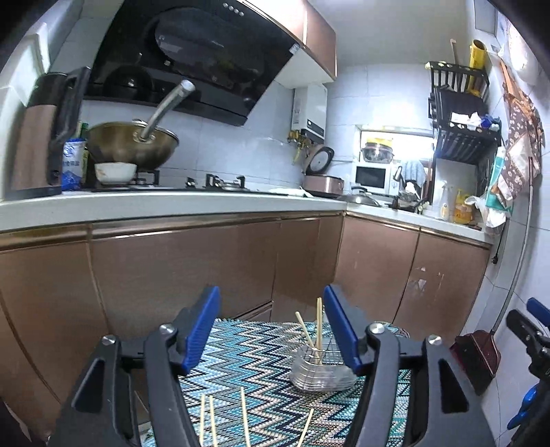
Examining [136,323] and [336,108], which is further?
[336,108]

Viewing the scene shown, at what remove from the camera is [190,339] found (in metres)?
0.077

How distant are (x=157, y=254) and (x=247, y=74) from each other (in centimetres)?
92.2

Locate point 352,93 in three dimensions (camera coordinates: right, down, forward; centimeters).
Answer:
(73.6, -126.6, 152.2)

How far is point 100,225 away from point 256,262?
18.29 inches

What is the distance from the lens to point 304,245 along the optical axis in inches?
34.42

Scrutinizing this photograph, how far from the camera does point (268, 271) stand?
715mm

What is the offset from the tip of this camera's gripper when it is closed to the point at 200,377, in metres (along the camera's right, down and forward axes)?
(-0.144, 0.259, 0.203)

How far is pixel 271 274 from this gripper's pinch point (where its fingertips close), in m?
0.612

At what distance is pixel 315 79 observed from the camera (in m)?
1.176

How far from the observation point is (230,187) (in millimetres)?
841

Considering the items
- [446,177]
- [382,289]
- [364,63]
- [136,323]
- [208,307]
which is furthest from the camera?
[364,63]

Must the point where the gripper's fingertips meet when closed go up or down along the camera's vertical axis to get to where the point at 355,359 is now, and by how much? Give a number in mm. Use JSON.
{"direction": "down", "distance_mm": 17}

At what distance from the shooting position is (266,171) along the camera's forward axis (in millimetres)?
1419

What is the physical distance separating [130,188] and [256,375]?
0.499 metres

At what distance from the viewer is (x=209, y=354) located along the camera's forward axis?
40.5cm

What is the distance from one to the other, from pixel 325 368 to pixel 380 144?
167.2 centimetres

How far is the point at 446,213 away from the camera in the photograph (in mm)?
1115

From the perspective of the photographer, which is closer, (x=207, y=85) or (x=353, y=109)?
(x=207, y=85)

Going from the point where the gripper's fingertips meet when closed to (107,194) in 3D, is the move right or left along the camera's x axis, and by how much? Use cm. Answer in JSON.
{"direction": "left", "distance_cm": 29.7}

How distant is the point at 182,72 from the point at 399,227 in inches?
49.71

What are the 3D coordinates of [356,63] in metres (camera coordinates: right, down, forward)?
(0.805, -1.608, 1.411)

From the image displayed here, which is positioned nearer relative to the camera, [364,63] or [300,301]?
[300,301]

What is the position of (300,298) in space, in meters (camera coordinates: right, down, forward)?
(0.136, 0.317, 0.965)

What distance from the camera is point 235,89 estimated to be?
87.0 cm

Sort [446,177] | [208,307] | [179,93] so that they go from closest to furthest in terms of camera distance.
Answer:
[208,307] < [179,93] < [446,177]

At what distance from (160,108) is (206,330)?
0.456 meters
